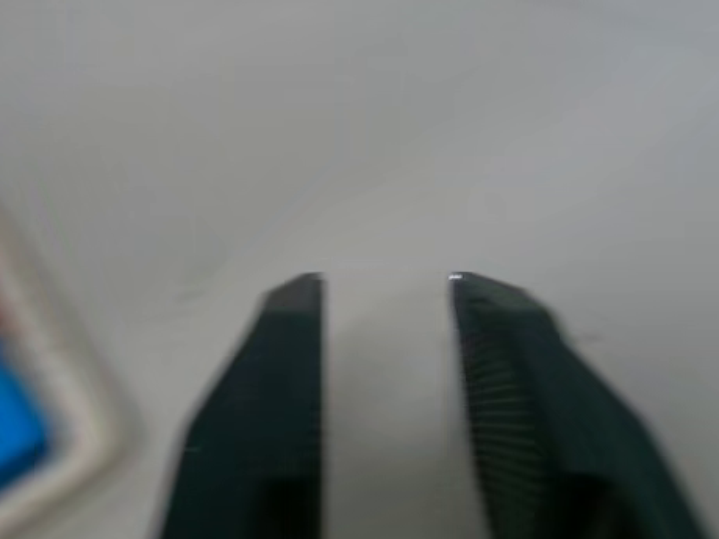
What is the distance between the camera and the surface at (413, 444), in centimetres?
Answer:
7.7 cm
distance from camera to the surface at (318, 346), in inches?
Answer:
2.9 in
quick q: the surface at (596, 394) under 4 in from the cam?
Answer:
yes
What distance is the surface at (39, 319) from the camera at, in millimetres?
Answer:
124 mm
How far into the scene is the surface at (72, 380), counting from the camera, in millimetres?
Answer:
115 mm
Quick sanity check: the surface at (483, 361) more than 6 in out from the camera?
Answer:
no
